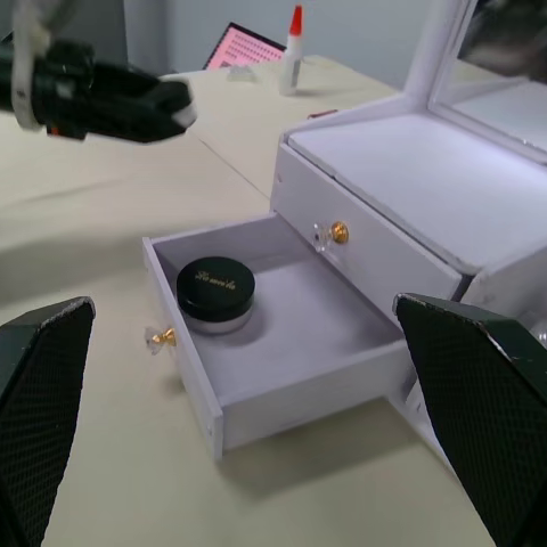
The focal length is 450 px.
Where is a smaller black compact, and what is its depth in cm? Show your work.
Location: (214, 287)
Edge pixels: (215, 256), (215, 333)
Span in pixels = 333 − 256 = 77 px
Real span ≈ 5.4 cm
Depth = focal length × real span ÷ span in pixels = 450 × 5.4 ÷ 77 = 31.6 cm
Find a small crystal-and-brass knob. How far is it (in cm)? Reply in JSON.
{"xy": [156, 339], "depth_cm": 28.1}
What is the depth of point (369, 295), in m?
0.262
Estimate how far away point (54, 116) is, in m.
0.305
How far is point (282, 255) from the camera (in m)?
0.361
